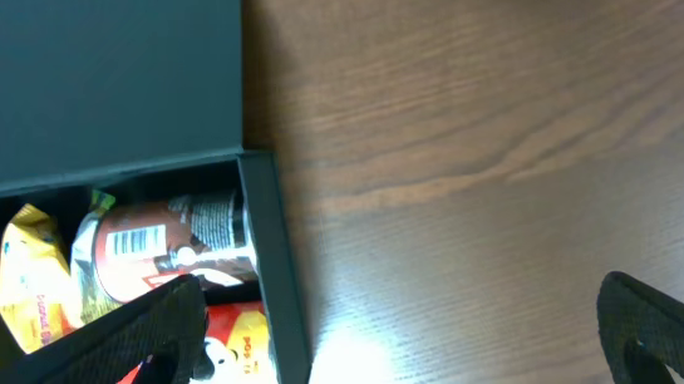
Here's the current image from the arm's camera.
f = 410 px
How far are the tips of the gripper jaws from the yellow packet @ 35,288 (m)? Tell me briefly.
Answer: 0.30m from the fingertips.
